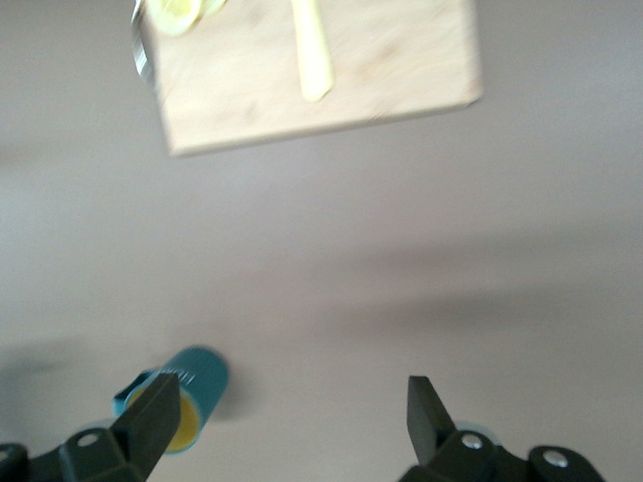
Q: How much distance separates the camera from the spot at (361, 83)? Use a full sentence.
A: The spot at (361, 83) lies at roughly 16.0 inches from the camera.
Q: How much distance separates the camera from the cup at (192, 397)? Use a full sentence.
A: The cup at (192, 397) lies at roughly 15.6 inches from the camera.
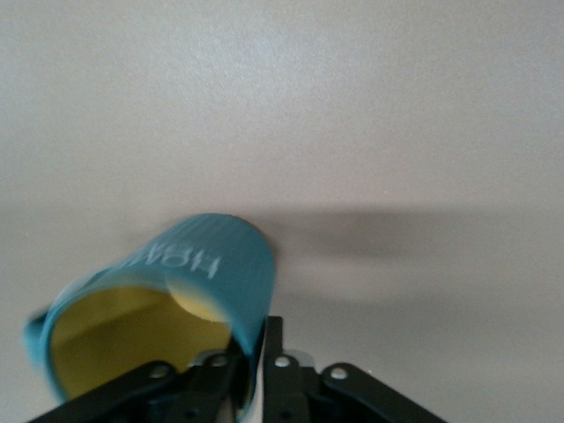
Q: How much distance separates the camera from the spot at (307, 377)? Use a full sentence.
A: The spot at (307, 377) lies at roughly 4.5 inches from the camera.
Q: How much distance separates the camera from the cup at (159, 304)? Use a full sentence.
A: The cup at (159, 304) lies at roughly 7.4 inches from the camera.
